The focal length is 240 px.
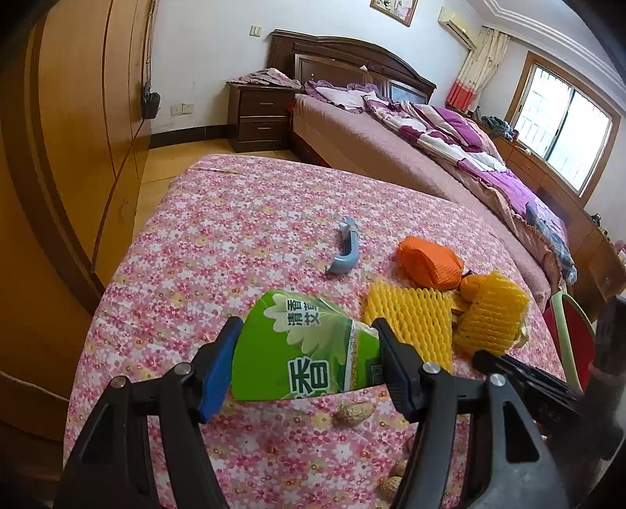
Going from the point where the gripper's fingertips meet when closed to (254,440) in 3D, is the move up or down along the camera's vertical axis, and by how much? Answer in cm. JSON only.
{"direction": "down", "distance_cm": 7.7}

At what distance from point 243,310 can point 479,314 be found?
0.205 meters

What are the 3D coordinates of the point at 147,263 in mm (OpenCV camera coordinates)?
(-148, 4, 183)

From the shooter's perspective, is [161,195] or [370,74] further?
[370,74]

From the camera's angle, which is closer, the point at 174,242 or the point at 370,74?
the point at 174,242

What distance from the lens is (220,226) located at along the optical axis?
23.5 centimetres

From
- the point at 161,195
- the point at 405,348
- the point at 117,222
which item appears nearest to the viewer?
the point at 405,348

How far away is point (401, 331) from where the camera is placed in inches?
6.81

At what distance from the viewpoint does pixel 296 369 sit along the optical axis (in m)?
0.094

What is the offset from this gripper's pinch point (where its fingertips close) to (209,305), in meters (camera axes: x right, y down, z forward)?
(-0.078, 0.002, 0.042)

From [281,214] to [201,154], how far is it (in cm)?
159.9

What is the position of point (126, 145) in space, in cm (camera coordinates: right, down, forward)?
(-76.6, -47.4, 70.3)

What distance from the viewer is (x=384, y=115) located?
1379mm

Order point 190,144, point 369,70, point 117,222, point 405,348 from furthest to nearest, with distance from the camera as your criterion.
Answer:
point 369,70, point 190,144, point 117,222, point 405,348

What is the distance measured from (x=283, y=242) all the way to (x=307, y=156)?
1.461m

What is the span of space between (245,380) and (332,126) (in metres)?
1.377

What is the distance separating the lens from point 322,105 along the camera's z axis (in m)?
1.338

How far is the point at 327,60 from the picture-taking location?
1505 millimetres

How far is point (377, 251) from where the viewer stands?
0.840 feet

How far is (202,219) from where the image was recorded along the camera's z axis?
0.777ft

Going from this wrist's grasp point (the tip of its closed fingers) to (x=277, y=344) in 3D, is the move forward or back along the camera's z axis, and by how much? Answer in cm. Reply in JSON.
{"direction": "back", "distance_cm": 3.3}

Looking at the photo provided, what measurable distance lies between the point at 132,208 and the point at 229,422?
1.082 m

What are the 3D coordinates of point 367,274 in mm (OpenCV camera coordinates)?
(56, 15, 231)

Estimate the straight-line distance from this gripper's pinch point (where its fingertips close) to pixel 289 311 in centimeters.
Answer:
3.1

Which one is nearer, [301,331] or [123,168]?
[301,331]

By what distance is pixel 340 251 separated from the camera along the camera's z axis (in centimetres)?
24.4

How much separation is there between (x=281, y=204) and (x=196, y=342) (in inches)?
7.33
